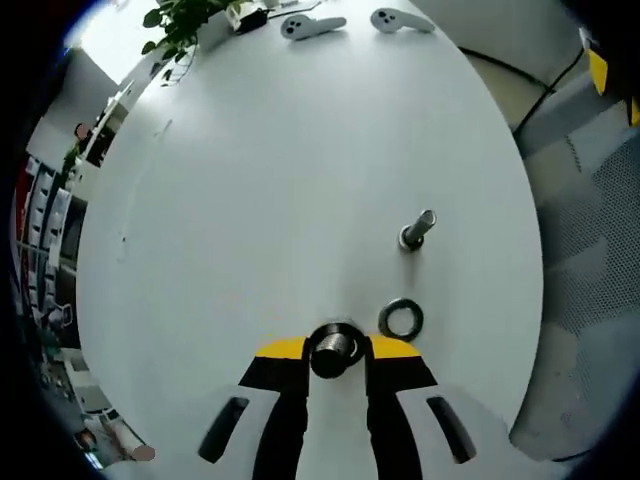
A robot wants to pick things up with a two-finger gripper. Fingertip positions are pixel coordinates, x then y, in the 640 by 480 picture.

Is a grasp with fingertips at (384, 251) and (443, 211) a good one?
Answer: Yes

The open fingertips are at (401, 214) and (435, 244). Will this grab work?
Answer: Yes

